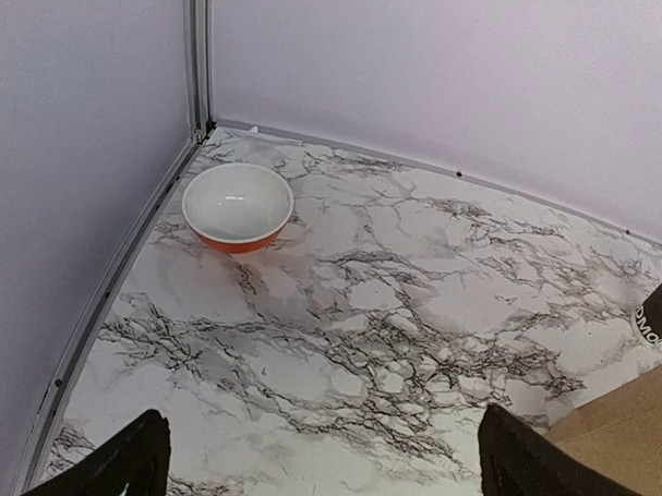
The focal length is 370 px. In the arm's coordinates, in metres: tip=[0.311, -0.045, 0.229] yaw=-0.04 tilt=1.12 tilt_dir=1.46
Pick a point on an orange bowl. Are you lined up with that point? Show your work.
Orange bowl: pixel (237, 204)
Where the gripper would land if lowered vertically: (283, 472)
Offset right in the image ≈ -0.068 m
Offset up in the image ≈ 0.277 m
Image right, in the arm's axes = (cos(yaw), sin(yaw)) = (cos(-0.04), sin(-0.04)) = (0.999, -0.040)
Image up, in the arm's axes = (-sin(yaw), cos(yaw)) = (0.040, 0.999)
Move = offset right · image right + offset up · image up = -0.068 · (0.999, -0.040) + 0.277 · (0.040, 0.999) = (-0.057, 0.279) m
Goal = tip + move = (0.311, -0.045) + (-0.057, 0.279) = (0.254, 0.234) m
Distance to move = √((-0.057)² + 0.279²) = 0.285 m
Lined up (within 0.02 m)? 0.285 ≥ 0.02, so no
